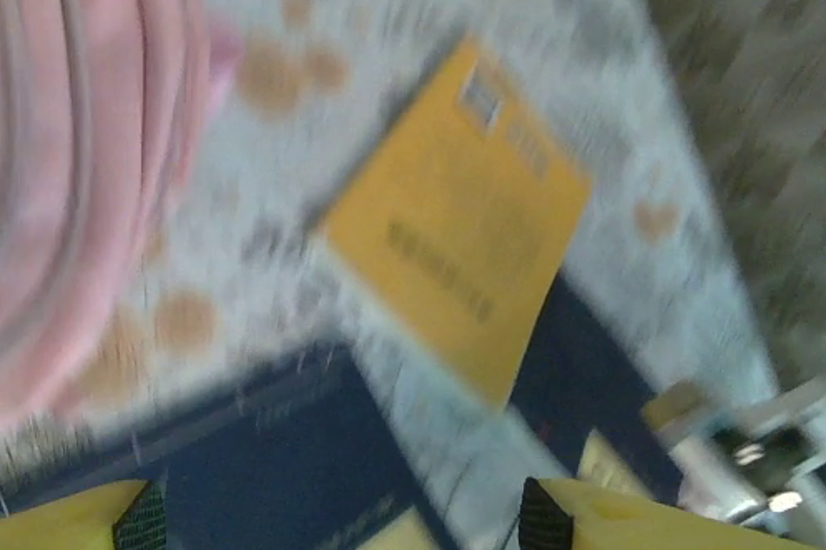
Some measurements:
Which way in the image should the yellow book @ (x=459, y=230) be dragged so it ends up nearer the navy book @ (x=295, y=481), left or right?
left
An instruction says 'move ___ from the navy book @ (x=295, y=481) to reach the yellow book @ (x=459, y=230)' in the camera's view. Which word would make it wrong, left or right?
left
